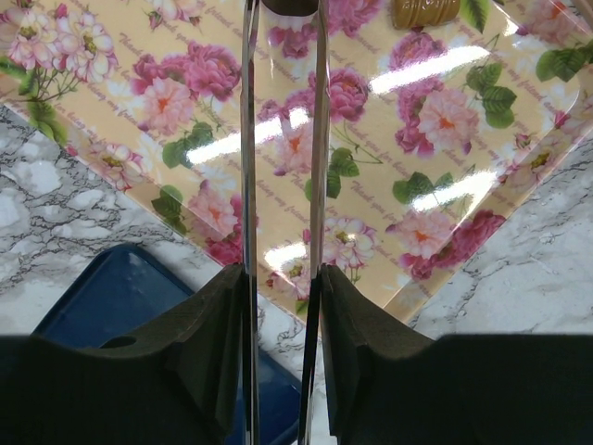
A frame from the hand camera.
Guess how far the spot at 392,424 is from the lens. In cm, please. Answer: About 5.2cm
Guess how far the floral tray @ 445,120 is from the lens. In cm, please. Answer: About 20.0cm
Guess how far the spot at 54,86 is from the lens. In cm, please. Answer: About 21.6cm
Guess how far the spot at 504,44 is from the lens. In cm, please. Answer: About 18.8cm
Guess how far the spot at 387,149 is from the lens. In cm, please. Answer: About 20.6cm
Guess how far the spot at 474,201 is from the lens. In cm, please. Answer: About 21.0cm
